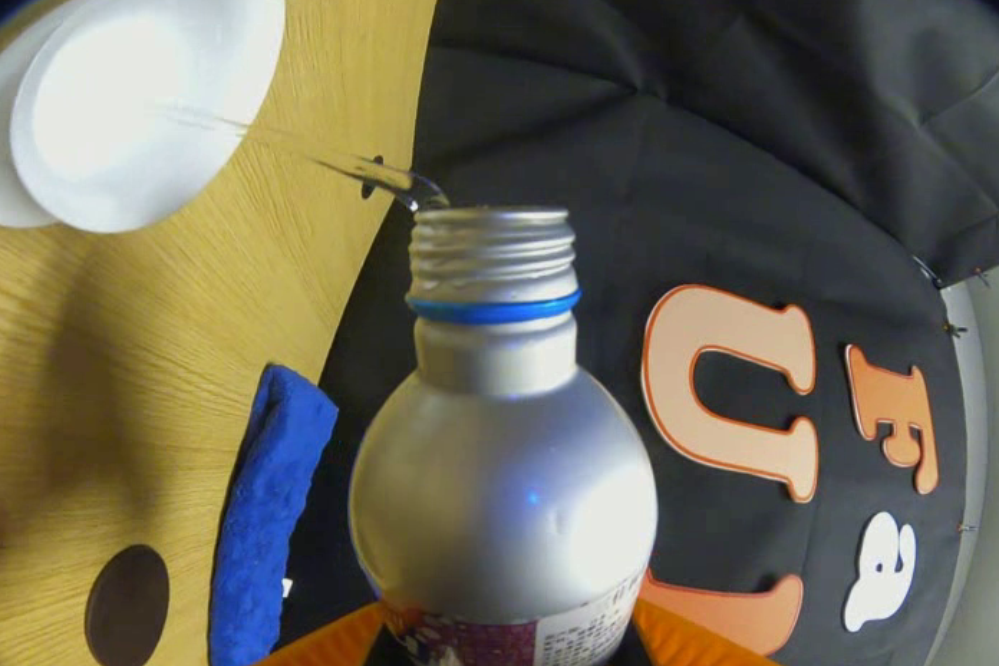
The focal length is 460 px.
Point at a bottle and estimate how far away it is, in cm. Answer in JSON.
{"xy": [503, 503], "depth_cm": 7.3}
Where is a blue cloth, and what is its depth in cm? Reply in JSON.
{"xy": [292, 409], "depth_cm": 34.2}
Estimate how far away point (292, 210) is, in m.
0.300
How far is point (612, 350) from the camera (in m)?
0.540
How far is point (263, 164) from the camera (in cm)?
23.3
